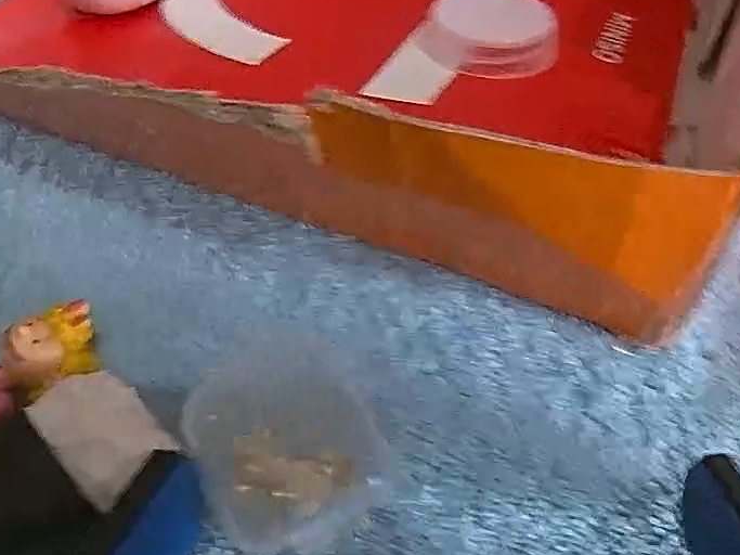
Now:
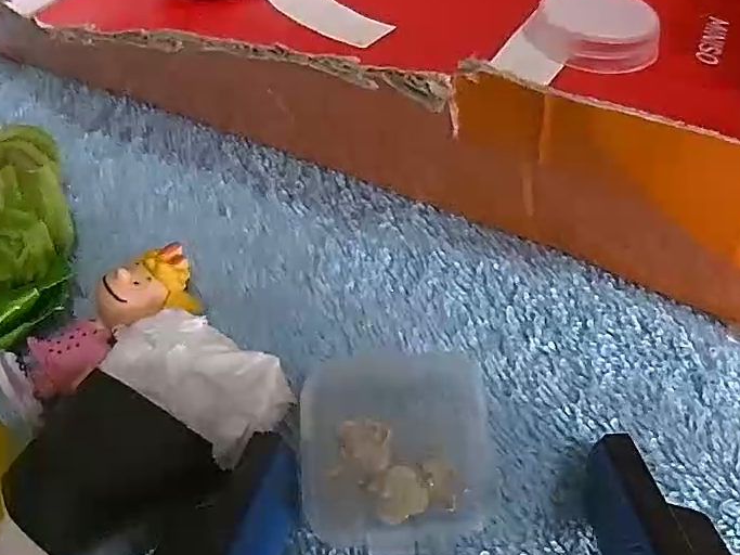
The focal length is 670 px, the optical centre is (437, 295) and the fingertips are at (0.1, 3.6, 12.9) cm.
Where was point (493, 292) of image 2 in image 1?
[375, 313]
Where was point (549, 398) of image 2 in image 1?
[430, 418]
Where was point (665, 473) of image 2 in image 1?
[551, 490]
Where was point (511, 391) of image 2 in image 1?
[391, 413]
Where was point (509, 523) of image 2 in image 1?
[388, 546]
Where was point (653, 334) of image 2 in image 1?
[537, 351]
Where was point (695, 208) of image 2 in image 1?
[569, 225]
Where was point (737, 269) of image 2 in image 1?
[620, 282]
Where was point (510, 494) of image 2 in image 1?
[389, 517]
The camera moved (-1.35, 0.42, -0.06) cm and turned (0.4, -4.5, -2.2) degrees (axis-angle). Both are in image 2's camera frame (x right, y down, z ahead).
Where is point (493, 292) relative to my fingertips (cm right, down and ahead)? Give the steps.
Same point in image 1: (375, 313)
Lens distortion: small
With the camera's turn undone = (375, 313) rotated by (-0.4, 4.5, 2.2) degrees = (427, 316)
Parallax in x = 427 - 493 = -66 px
Pixels from centre = 427 - 437 = -10 px
Depth = (focal length × move right - pixels from centre × move ahead) / parallax = (670 × (-1.35) - (-10) × (-0.06)) / (-66) = (-904.5 - 0.6) / (-66) = -905.1 / (-66) = 13.7 cm
Right of the camera = (x - centre x) × depth / focal length = (493 - 437) × 13.7 / 670 = 1.1 cm
Down from the camera = (y - centre y) × depth / focal length = (292 - 295) × 13.7 / 670 = -0.1 cm
Offset = (right, down, depth) - fingertips = (1.1, -0.1, 13.7) - (0.1, 3.6, 12.9) = (1.0, -3.7, 0.8) cm
Between the fingers? no
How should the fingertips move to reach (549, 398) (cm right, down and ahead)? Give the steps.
Same point in image 1: (430, 418)
Lens distortion: small
With the camera's turn undone = (430, 418) rotated by (-0.4, 4.5, 2.2) degrees = (478, 424)
Parallax in x = 478 - 549 = -71 px
Pixels from centre = 478 - 437 = 41 px
Depth = (focal length × move right - pixels from centre × move ahead) / parallax = (670 × (-1.35) - 41 × (-0.06)) / (-71) = (-904.5 - (-2.46)) / (-71) = -902.04 / (-71) = 12.7 cm
Right of the camera = (x - centre x) × depth / focal length = (549 - 437) × 12.7 / 670 = 2.1 cm
Down from the camera = (y - centre y) × depth / focal length = (398 - 295) × 12.7 / 670 = 2.0 cm
Offset = (right, down, depth) - fingertips = (2.1, 2.0, 12.7) - (0.1, 3.6, 12.9) = (2.0, -1.6, -0.2) cm
Between the fingers? maybe
